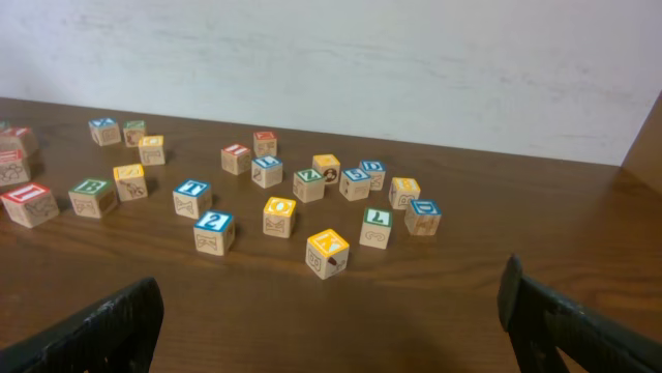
the wooden cube near 31,205 sideways correction: 294 mm to the left
the big red-framed cube near 235,154 side relative to gripper (left/right): left
the big red-framed cube near 235,154 offset from the fingertips along pointing direction: 351 mm
the yellow-topped cube near 327,248 forward distance from tips along the gripper's axis: 186 mm
